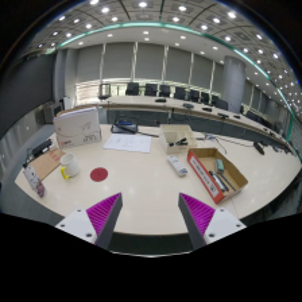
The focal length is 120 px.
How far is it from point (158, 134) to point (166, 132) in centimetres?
17.5

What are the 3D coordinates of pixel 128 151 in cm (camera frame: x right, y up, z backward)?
(-13.6, -0.8, -68.8)

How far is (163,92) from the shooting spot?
4742 mm

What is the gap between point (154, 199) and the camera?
44.0 cm

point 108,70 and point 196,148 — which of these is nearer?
point 196,148

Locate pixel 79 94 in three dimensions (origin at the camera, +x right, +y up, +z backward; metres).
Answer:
(-3.323, 2.522, -4.152)

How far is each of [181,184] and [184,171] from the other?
0.212ft

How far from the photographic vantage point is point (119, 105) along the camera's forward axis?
6.263ft

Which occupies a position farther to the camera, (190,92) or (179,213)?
(190,92)

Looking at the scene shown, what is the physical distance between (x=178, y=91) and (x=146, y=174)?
5.017 metres

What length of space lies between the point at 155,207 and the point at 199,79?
20.573 feet

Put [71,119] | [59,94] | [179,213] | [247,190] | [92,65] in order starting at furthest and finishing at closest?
[92,65]
[59,94]
[71,119]
[247,190]
[179,213]

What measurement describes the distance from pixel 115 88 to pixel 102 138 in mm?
4716

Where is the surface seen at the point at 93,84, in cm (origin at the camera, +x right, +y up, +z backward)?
(-254.3, 289.5, -408.9)

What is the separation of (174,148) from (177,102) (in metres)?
1.828

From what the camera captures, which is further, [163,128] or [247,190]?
[163,128]

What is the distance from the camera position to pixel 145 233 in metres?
0.312

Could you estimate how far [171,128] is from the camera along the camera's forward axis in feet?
2.579

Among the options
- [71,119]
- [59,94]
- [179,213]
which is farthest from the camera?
[59,94]

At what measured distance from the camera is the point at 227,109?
2937mm

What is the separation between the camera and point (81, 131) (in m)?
0.641

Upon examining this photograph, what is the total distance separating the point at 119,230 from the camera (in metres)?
0.313

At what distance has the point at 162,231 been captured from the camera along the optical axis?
325mm
